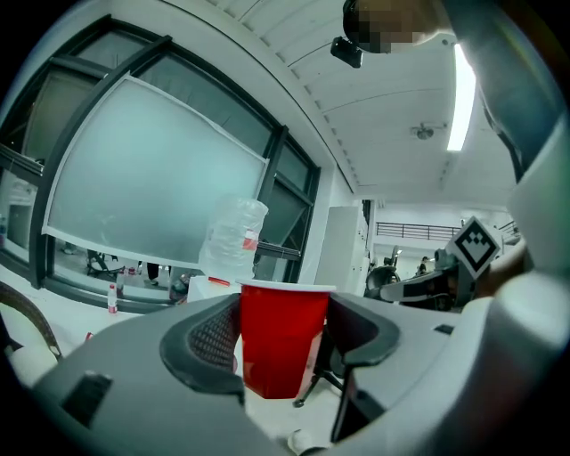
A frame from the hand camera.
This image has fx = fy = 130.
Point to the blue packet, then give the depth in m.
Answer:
I'd need a view that shows the blue packet, and this one doesn't.
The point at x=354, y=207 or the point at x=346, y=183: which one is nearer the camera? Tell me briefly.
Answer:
The point at x=354, y=207 is in front.
